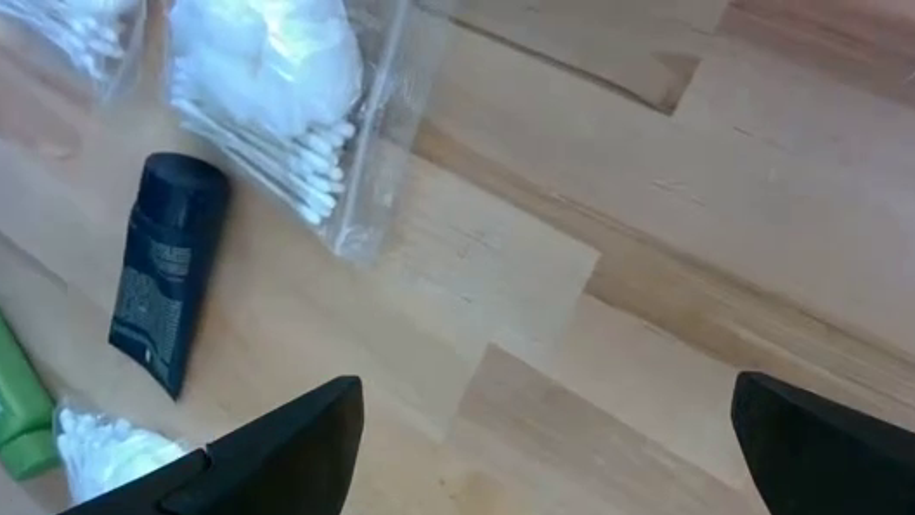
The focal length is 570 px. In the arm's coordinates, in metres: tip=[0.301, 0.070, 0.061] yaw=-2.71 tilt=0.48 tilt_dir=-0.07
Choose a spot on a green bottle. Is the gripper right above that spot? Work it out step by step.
Green bottle: pixel (4, 404)
Going straight down, the gripper lands at: (637, 342)
Error right in the image ≈ -0.290 m
Error up in the image ≈ -0.048 m
Image right, in the arm's axes = (cos(yaw), sin(yaw)) = (cos(-2.71), sin(-2.71)) = (-0.908, -0.418)
Image up, in the arm's axes = (-sin(yaw), cos(yaw)) = (0.418, -0.908)
Move = error right * image right + error up * image up = -0.290 * (-0.908, -0.418) + (-0.048) * (0.418, -0.908) = (0.243, 0.165) m
Goal = tip + move = (0.301, 0.070) + (0.243, 0.165) = (0.544, 0.235) m
Distance to move = sqrt(0.243^2 + 0.165^2) = 0.294 m
Lined up (within 0.02 m)? 0.294 >= 0.02, so no
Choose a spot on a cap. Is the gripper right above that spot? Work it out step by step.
Cap: pixel (182, 202)
Going straight down, the gripper lands at: (637, 342)
Error right in the image ≈ -0.163 m
Error up in the image ≈ 0.044 m
Image right, in the arm's axes = (cos(yaw), sin(yaw)) = (cos(-2.71), sin(-2.71)) = (-0.908, -0.418)
Image up, in the arm's axes = (-sin(yaw), cos(yaw)) = (0.418, -0.908)
Move = error right * image right + error up * image up = -0.163 * (-0.908, -0.418) + 0.044 * (0.418, -0.908) = (0.166, 0.028) m
Goal = tip + move = (0.301, 0.070) + (0.166, 0.028) = (0.467, 0.098) m
Distance to move = sqrt(0.166^2 + 0.028^2) = 0.168 m
Lined up (within 0.02 m)? 0.168 >= 0.02, so no
